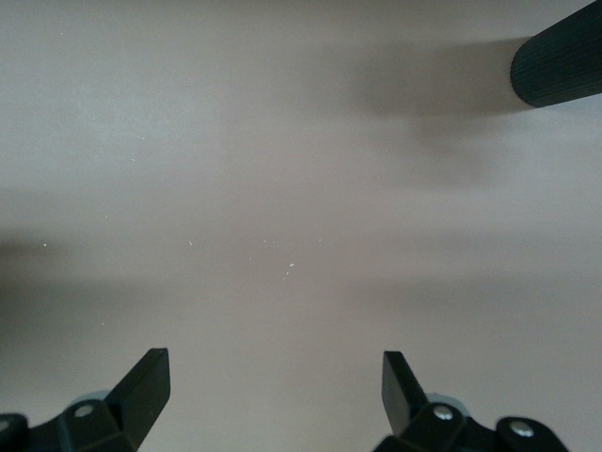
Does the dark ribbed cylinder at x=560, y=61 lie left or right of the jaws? Right.
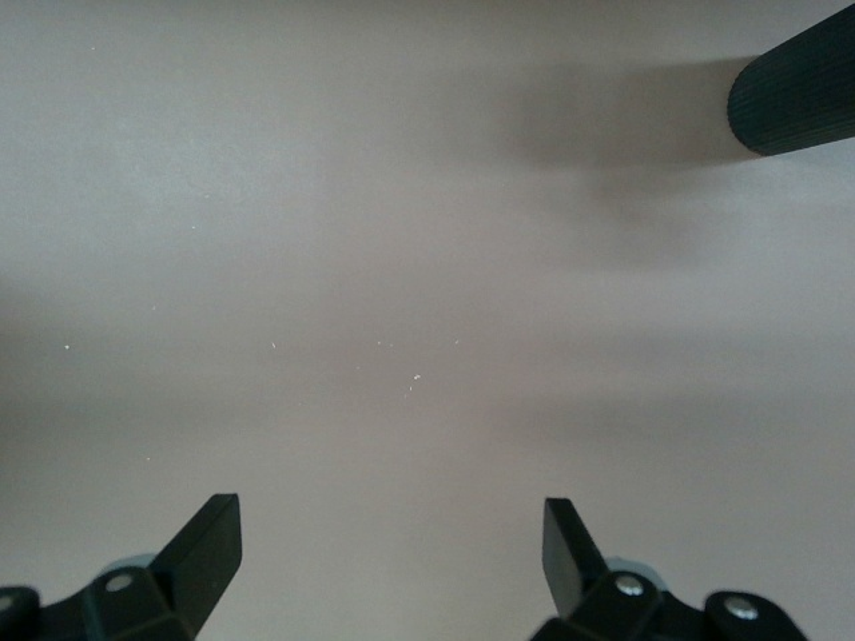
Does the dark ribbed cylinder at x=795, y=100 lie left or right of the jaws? Right.
